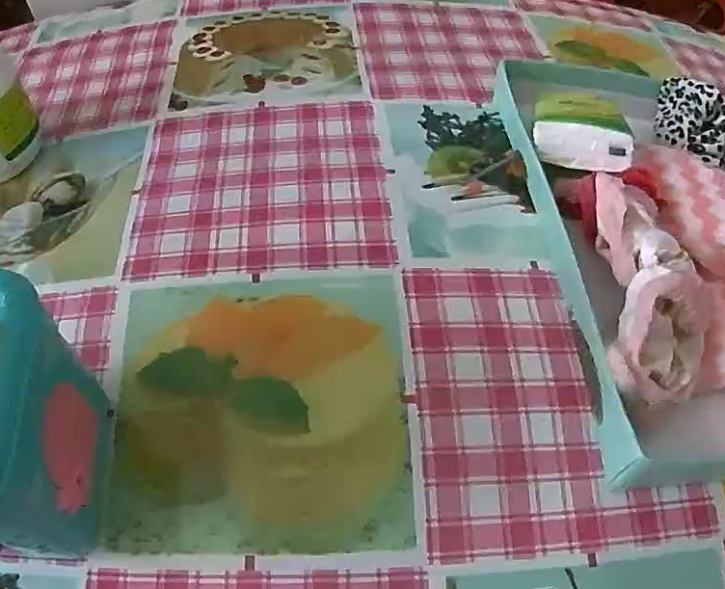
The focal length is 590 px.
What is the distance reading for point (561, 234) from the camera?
236 millimetres

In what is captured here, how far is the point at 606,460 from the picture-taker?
7.90 inches

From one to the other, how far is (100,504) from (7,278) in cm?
9.1

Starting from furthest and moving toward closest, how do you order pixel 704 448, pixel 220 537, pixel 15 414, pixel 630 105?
pixel 630 105 → pixel 704 448 → pixel 220 537 → pixel 15 414

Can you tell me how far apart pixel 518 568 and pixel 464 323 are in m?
0.10

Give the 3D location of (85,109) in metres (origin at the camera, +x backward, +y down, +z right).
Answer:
(-0.335, -0.126, -0.167)

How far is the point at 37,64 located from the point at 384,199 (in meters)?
0.29

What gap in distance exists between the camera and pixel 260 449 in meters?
0.21

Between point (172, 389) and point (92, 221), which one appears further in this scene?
point (92, 221)

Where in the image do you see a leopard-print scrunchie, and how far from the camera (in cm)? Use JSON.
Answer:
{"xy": [715, 131], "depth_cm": 29.2}

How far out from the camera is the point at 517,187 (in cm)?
29.1

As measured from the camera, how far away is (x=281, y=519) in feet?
0.63

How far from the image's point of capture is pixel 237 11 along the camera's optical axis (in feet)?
1.29

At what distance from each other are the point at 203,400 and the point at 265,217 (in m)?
0.10

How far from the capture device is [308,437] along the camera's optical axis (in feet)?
0.69

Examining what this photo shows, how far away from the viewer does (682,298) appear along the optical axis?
7.62 inches

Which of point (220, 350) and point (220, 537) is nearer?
point (220, 537)

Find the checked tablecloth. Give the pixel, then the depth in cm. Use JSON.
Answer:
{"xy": [256, 342], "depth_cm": 23.2}

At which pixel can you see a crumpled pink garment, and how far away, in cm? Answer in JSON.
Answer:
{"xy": [658, 324], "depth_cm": 19.5}

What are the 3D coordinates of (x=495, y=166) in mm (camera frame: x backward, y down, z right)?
(-301, -68, 70)
